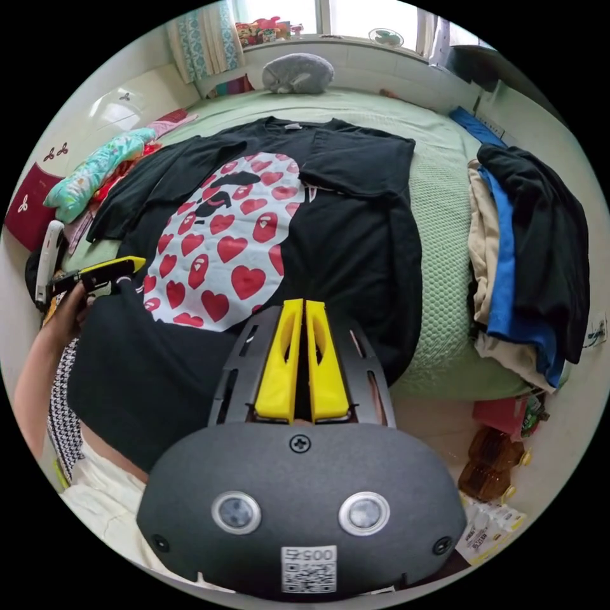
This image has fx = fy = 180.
Question: How far from the camera would you say the spot at (394, 258) is, in cm?
Answer: Relative to the camera, the spot at (394, 258) sits at a depth of 15.6 centimetres.

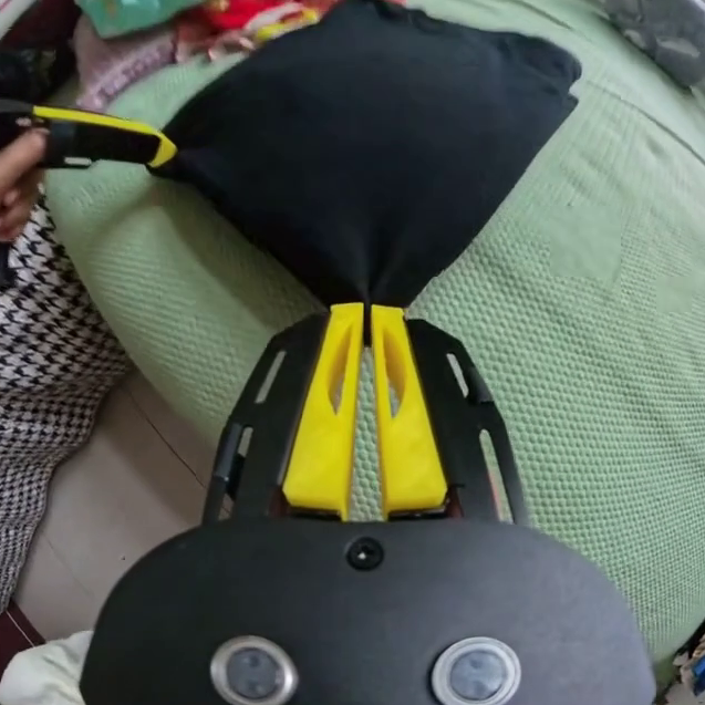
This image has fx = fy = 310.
Question: How far from the camera would you say the spot at (491, 53) is, in cm?
Answer: Relative to the camera, the spot at (491, 53) sits at a depth of 21.1 centimetres.

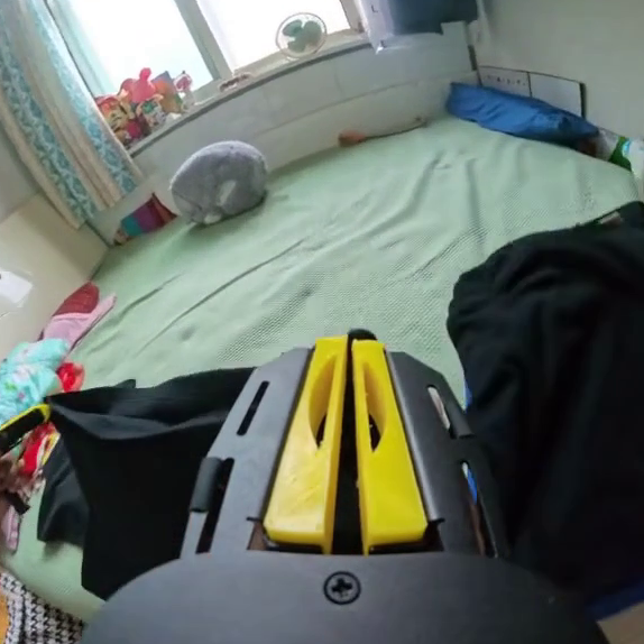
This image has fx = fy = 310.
Question: How far from the camera would you say the spot at (294, 69) is, in cm?
Answer: Relative to the camera, the spot at (294, 69) sits at a depth of 115.5 centimetres.

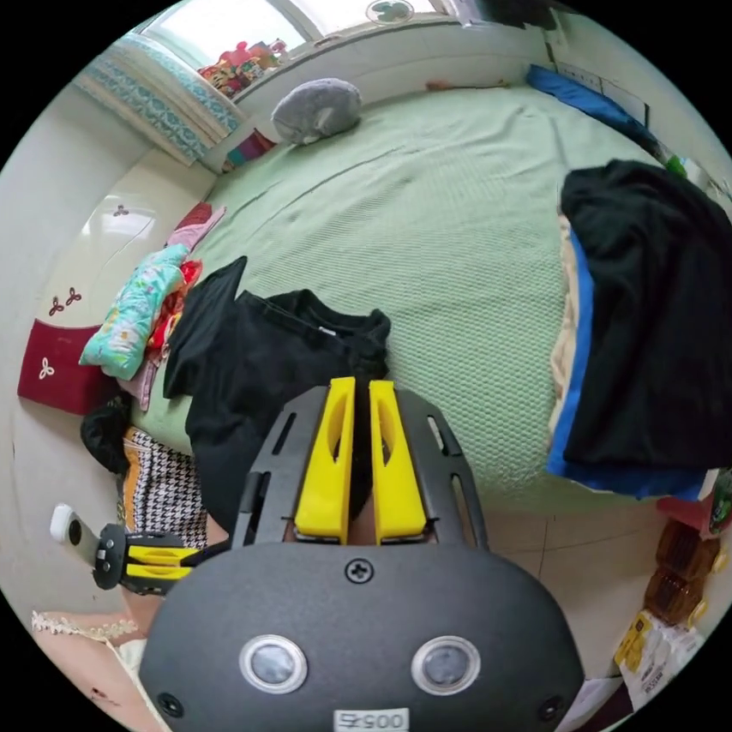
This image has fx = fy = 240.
Question: How far from the camera would you say the spot at (558, 331) is, in cm?
Answer: Relative to the camera, the spot at (558, 331) sits at a depth of 23.1 centimetres.

